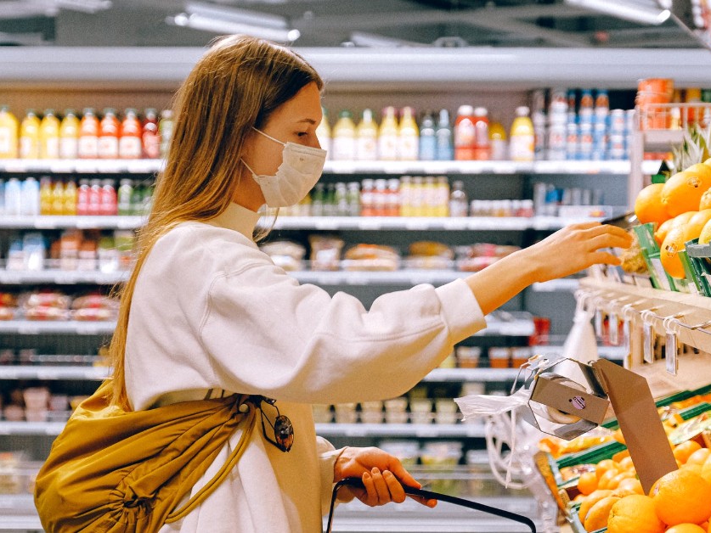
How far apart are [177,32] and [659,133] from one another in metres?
3.96

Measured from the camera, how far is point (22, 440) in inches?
200

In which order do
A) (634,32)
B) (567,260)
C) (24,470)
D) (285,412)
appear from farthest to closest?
(634,32), (24,470), (285,412), (567,260)

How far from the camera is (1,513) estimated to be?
423 centimetres

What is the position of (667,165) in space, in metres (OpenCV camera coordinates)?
(0.86, -0.28, 2.24)

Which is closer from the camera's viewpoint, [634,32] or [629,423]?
[629,423]

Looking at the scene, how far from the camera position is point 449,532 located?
12.7ft

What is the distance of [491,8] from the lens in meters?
6.87

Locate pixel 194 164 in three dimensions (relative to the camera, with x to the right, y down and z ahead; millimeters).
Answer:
(-243, -156, 1283)

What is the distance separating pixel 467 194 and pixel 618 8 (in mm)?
1674

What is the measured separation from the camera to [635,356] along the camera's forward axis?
7.50 ft

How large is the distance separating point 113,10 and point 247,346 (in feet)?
16.2

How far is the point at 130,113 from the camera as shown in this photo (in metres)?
4.67

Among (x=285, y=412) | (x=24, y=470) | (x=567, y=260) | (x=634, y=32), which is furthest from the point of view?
(x=634, y=32)

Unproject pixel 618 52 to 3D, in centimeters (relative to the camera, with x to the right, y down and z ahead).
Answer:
(143, -116, 441)

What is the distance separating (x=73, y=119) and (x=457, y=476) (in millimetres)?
2841

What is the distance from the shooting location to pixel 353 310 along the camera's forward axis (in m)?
1.03

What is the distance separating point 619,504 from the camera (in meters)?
1.33

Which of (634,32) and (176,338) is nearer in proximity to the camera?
(176,338)

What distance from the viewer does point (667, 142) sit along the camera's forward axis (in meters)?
3.05

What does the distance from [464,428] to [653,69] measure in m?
2.20

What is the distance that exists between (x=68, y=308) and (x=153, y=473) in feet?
12.6

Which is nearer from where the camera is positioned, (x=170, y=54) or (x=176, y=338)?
(x=176, y=338)
